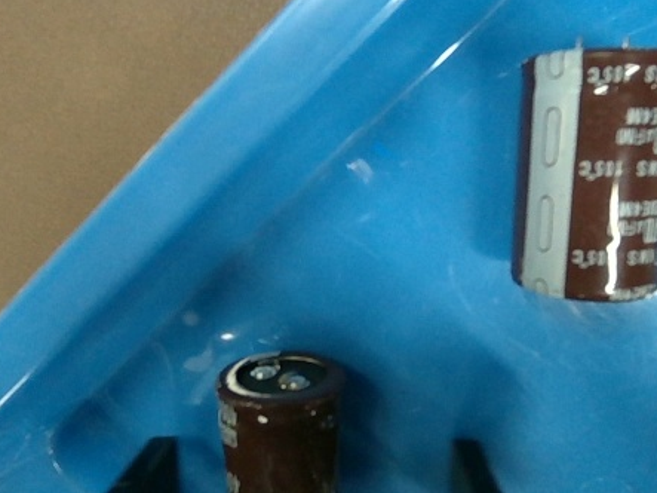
Ranking the spot at [328, 17] and the spot at [33, 6] by distance from the camera, which comes out farther?
=> the spot at [33, 6]
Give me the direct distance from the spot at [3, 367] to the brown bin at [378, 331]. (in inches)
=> brown bin not visible
Please report the distance between the lens and the brown capacitor at [282, 480]. (in inches)
=> 4.8 inches
how much deeper in the frame is the spot at [370, 369] than the spot at [129, 272]
(in inches)
=> 1.1 inches
